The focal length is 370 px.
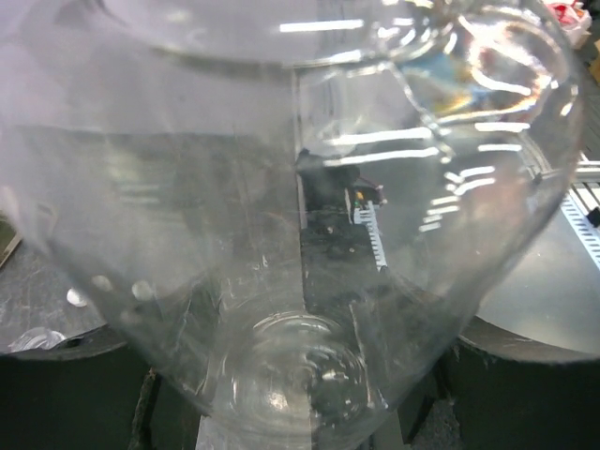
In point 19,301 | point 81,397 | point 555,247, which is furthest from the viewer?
point 555,247

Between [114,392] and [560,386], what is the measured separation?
0.071 metres

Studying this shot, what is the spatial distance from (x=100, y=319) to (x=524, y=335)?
0.578 m

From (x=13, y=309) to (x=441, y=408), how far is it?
58.3cm

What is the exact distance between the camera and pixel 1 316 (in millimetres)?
476

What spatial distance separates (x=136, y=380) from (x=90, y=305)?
497mm

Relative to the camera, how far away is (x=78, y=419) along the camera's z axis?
5.7 cm

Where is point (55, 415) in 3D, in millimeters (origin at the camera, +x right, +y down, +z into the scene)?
(-35, 27, 52)

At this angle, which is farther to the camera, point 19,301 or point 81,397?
point 19,301

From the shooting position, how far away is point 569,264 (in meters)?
0.591

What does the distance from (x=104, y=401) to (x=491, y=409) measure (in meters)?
0.066

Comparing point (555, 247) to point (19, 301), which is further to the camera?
point (555, 247)

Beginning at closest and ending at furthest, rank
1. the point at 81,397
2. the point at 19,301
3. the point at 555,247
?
the point at 81,397 → the point at 19,301 → the point at 555,247

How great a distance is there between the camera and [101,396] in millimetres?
62

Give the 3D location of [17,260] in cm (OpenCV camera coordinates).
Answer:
(-41.8, 4.8, 52.7)

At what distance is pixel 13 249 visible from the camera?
53.4 centimetres

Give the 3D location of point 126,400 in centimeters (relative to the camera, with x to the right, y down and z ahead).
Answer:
(-3.4, 3.3, 6.9)

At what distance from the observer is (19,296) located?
49.3 centimetres

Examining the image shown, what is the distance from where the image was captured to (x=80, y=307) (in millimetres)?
490

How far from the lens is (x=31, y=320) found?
1.560 feet

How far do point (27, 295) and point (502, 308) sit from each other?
66.7 centimetres

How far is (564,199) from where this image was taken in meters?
0.626
